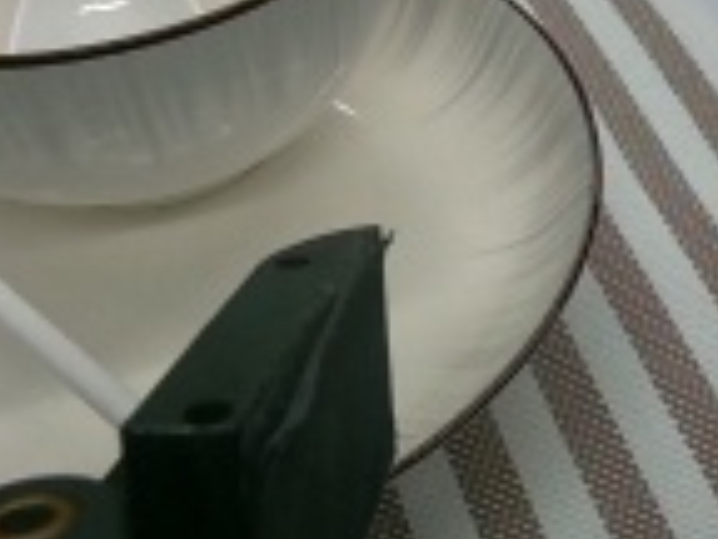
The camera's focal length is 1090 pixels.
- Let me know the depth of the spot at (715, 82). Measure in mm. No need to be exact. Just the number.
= 279
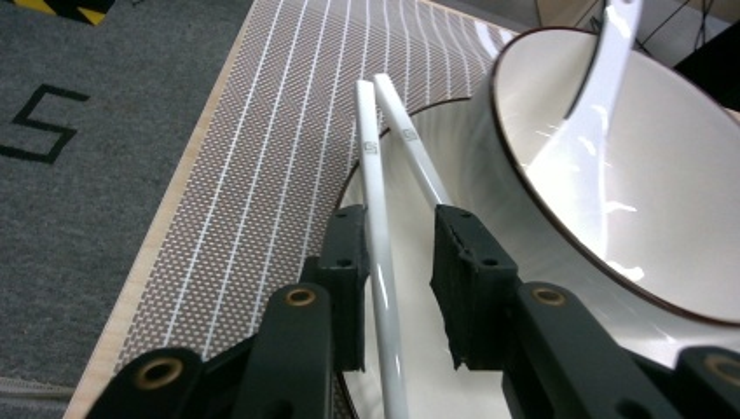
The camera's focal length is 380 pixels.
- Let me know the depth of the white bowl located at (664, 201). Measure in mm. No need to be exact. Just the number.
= 154
